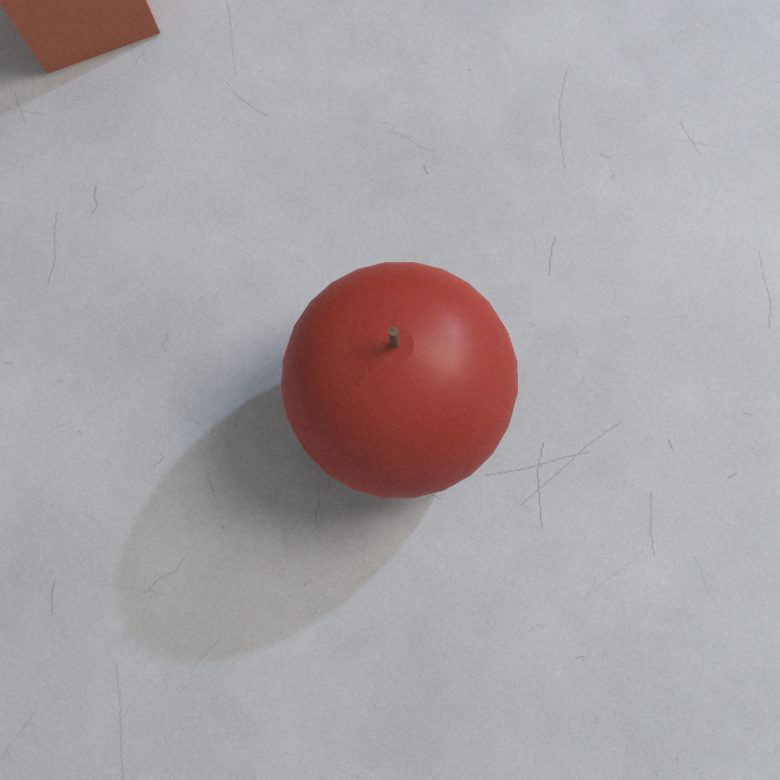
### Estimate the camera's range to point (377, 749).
26.2 cm.

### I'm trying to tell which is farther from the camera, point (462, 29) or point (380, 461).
Point (462, 29).

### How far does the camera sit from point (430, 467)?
23.6 cm.

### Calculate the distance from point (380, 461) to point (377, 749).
9.4 cm.

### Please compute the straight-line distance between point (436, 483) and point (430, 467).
1.0 cm.

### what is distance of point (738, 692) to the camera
26.1 cm.

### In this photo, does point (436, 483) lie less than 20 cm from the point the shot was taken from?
No.

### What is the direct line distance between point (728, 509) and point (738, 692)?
5.5 cm.

